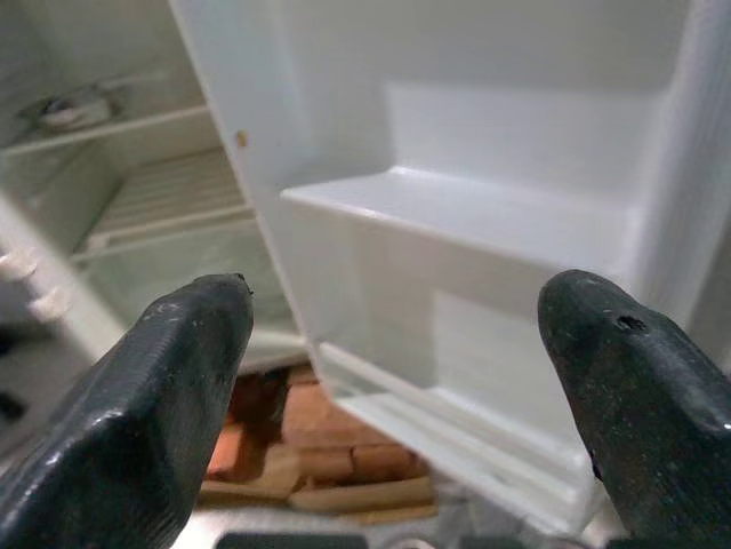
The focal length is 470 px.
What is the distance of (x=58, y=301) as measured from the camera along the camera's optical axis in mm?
689

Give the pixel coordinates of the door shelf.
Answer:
[457,211]

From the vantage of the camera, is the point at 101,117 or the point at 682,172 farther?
the point at 101,117

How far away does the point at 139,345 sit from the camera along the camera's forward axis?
6.7 centimetres

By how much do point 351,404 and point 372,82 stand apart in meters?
0.396

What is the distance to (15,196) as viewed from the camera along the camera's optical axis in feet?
2.102

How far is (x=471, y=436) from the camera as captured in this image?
51.0 cm

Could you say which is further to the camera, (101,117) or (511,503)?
(101,117)

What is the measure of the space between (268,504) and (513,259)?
0.741 meters

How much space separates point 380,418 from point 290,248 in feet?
0.838

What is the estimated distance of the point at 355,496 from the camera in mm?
794

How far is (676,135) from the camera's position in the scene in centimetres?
22.1

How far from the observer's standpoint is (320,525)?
0.819 meters

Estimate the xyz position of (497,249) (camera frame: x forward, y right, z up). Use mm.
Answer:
(309, 86, 18)

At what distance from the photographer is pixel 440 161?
0.353 m

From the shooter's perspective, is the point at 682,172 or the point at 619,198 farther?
the point at 619,198

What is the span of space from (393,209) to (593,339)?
29.5 cm

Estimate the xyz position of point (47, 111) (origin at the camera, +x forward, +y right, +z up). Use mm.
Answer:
(610, -424, 219)
